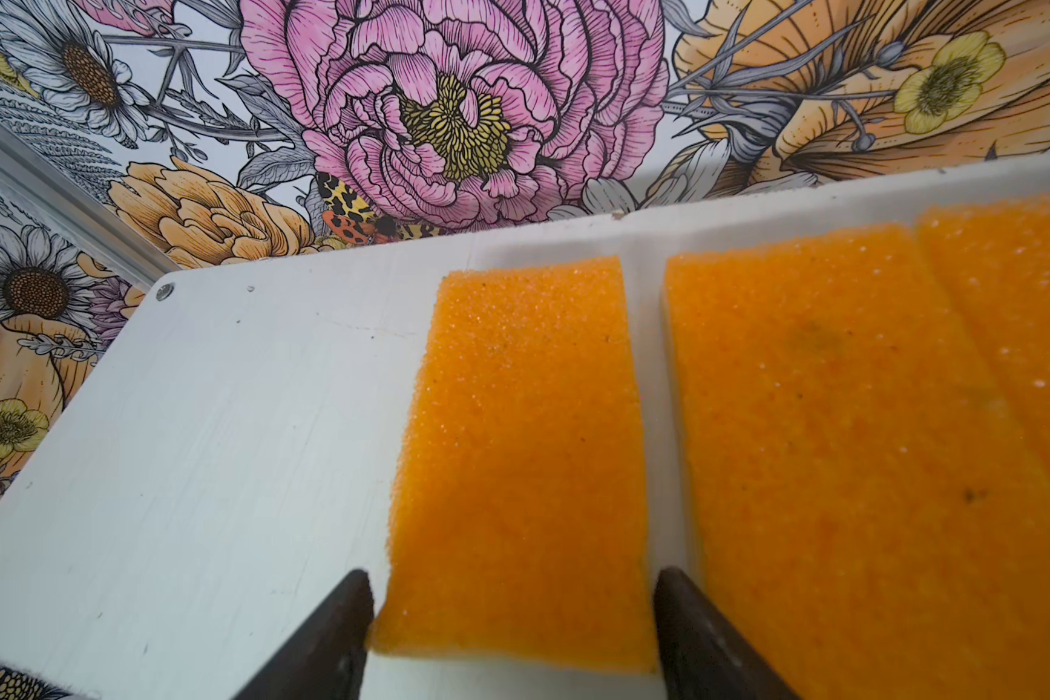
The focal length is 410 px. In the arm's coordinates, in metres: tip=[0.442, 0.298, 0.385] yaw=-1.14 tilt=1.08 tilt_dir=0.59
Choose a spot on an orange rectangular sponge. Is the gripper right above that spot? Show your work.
Orange rectangular sponge: at (518, 501)
Spot straight below the gripper: (510, 591)
Offset right in the image ≈ 0.002 m
Offset up in the image ≈ 0.020 m
Image right, in the arm's axes = (cos(yaw), sin(yaw)) = (cos(-1.14), sin(-1.14)) = (0.418, -0.909)
Image up, in the arm's axes = (-sin(yaw), cos(yaw)) = (0.909, 0.418)
Move = offset right × image right + offset up × image up = 0.002 × (0.418, -0.909) + 0.020 × (0.909, 0.418) = (0.019, 0.007) m
Target = tip + move = (0.442, 0.298) + (0.019, 0.007) = (0.461, 0.305) m
Length of the move = √(0.019² + 0.007²) = 0.02025 m
Lined up (within 0.02 m)? 0.02025 ≥ 0.02, so no
